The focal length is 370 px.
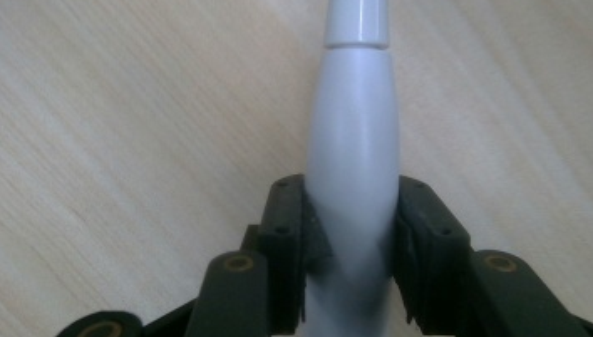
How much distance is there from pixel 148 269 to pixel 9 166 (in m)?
0.061

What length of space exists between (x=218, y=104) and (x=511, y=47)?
3.98 inches

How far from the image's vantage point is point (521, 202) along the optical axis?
124 mm

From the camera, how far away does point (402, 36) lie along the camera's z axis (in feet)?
0.400

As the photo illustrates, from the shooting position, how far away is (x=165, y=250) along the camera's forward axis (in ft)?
0.434

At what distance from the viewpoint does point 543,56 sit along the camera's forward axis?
12.0 centimetres

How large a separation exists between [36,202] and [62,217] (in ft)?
0.036

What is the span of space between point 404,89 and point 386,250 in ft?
0.204

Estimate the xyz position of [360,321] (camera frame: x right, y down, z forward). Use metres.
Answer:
(0.015, 0.036, 0.084)

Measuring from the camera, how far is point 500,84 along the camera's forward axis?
0.398 ft

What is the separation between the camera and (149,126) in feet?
0.423

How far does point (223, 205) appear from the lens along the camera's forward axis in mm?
130

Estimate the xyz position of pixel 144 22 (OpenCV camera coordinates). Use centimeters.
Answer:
(-5.1, -4.9, 12.6)

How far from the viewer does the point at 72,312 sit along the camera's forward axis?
136mm

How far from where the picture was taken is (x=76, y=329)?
0.058m

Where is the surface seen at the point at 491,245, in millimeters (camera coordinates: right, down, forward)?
(70, 28, 126)

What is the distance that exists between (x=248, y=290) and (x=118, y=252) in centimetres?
9.3

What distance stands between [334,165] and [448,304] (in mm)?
37
